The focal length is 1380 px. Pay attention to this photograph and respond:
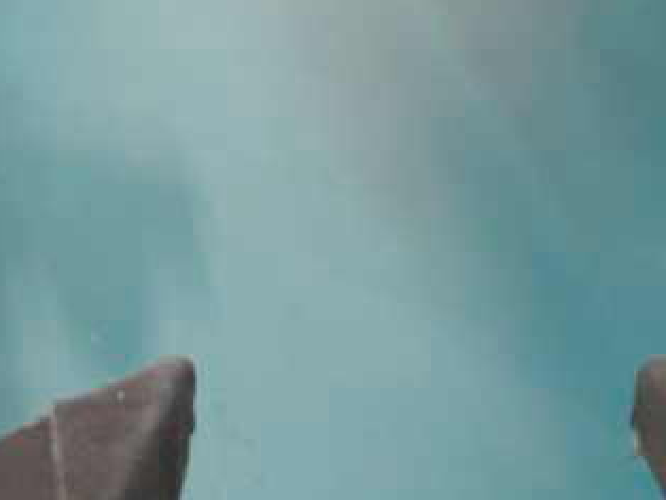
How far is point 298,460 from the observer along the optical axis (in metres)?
0.376

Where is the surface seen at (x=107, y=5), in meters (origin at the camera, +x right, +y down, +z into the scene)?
(-0.088, -0.095, 0.537)

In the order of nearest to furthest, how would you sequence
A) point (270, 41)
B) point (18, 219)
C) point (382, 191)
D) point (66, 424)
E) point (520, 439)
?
point (66, 424)
point (520, 439)
point (18, 219)
point (382, 191)
point (270, 41)

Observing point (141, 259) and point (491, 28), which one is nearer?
point (141, 259)

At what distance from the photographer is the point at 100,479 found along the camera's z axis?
0.102 metres

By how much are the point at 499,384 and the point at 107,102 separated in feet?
0.576

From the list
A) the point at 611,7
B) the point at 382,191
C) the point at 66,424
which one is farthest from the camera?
the point at 611,7

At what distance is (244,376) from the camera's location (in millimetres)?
398

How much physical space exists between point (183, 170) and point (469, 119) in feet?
0.387

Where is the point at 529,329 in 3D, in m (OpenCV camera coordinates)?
(0.061, 0.025, 0.437)

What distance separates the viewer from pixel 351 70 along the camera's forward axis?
534mm

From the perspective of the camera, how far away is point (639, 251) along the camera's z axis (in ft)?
1.576

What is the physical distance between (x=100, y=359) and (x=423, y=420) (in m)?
0.094

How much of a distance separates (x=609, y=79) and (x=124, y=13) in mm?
194

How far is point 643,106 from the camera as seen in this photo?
553 millimetres

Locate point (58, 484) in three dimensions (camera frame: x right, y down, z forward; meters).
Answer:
(-0.020, 0.017, 0.100)

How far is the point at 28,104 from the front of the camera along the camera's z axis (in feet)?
1.570

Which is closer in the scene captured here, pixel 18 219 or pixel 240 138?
pixel 18 219

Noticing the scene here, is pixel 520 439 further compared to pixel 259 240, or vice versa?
pixel 259 240

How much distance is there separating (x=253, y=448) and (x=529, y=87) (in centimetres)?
23.0

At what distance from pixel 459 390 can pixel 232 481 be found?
80 mm

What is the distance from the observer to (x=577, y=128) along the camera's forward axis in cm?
53.3

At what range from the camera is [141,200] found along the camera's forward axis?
17.76 inches
